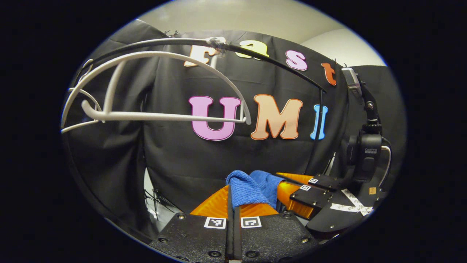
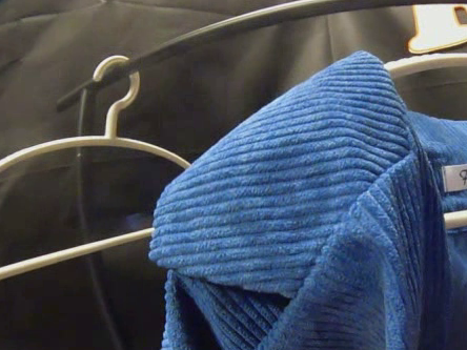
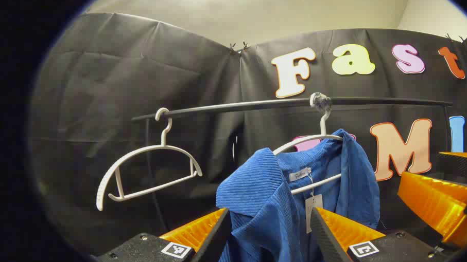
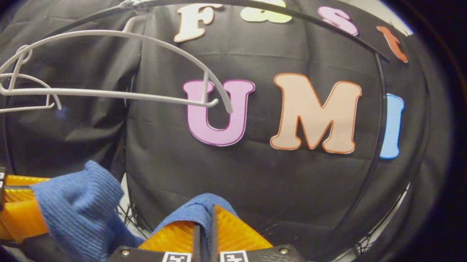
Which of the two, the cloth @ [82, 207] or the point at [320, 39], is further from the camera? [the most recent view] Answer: The point at [320, 39].
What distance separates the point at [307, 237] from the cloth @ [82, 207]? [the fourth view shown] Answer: About 81.7 cm.
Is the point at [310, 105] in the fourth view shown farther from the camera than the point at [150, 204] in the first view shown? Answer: No.
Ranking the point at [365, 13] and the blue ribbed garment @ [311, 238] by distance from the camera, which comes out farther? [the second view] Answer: The point at [365, 13].
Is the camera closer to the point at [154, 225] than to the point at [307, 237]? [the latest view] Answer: No.
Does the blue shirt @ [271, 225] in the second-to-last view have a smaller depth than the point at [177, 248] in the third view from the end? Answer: No.
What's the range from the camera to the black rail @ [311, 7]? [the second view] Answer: About 19.6 cm.
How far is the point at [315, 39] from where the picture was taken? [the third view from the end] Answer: About 94.9 cm.
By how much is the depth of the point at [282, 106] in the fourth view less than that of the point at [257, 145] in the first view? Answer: 11.2 cm.
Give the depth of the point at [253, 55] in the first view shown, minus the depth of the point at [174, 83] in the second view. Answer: -48.7 cm.
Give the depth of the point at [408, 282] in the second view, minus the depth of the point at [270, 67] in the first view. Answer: -51.0 cm.
